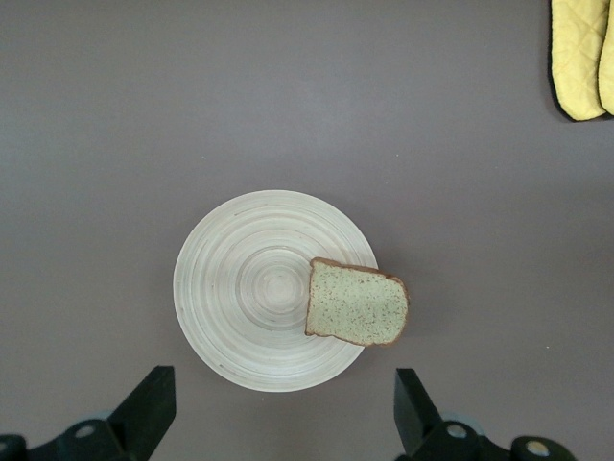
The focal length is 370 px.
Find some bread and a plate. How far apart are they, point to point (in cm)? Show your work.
Bread: at (357, 303), depth ~ 51.7 cm
Plate: at (264, 331), depth ~ 56.7 cm
Gap across the image ~ 14.5 cm
Depth gap = 56.7 - 51.7 = 5.0 cm
Distance = sqrt(gap across the image**2 + depth gap**2) = sqrt(14.5**2 + 5.0**2) = 15.3 cm
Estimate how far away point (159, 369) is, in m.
0.14
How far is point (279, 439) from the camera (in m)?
0.60
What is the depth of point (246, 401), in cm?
59.4
